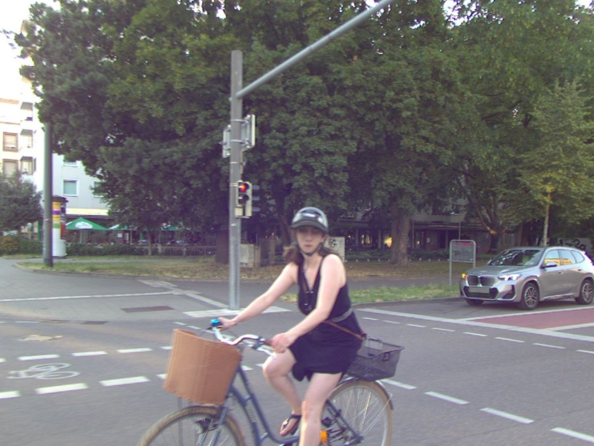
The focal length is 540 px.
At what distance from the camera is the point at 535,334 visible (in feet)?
32.1

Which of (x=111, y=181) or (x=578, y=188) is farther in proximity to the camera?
(x=111, y=181)

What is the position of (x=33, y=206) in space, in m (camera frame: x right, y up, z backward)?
(-19.92, 1.23, -39.22)

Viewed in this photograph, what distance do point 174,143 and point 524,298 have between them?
11791 mm

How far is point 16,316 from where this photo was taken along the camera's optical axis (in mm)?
11355

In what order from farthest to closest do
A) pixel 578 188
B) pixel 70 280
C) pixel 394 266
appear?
pixel 394 266, pixel 578 188, pixel 70 280

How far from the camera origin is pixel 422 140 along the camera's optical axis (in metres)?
19.1

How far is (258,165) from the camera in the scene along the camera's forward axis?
18.9m

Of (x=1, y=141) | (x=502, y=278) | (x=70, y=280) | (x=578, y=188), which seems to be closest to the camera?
(x=502, y=278)

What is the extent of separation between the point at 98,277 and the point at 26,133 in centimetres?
4563

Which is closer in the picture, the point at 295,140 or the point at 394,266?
the point at 295,140

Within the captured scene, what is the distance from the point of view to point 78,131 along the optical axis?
19811mm

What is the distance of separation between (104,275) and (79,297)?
6.08m

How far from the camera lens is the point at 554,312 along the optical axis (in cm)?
1299

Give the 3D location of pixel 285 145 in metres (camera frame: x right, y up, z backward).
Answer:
(-0.39, 2.40, -17.47)

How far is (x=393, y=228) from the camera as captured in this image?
91.8ft

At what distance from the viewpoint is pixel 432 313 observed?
42.3 ft

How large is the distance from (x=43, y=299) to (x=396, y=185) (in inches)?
493

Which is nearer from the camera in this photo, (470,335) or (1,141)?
(470,335)

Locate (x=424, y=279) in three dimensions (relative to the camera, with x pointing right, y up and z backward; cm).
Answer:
(511, -221, -2219)

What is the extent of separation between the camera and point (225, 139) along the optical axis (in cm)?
1528

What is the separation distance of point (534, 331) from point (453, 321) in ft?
5.67

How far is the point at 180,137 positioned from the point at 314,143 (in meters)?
4.68
